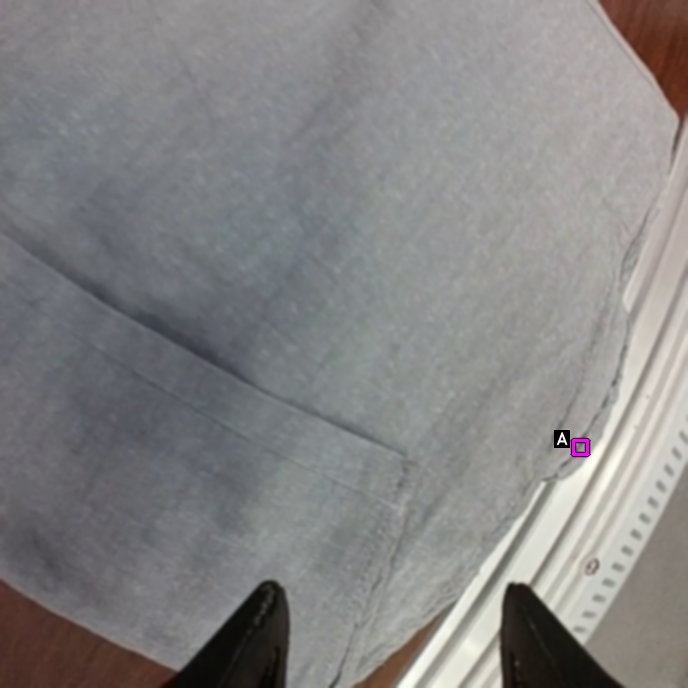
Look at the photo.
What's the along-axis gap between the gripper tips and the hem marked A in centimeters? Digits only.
8.9

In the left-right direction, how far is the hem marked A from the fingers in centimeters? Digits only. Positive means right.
7.5

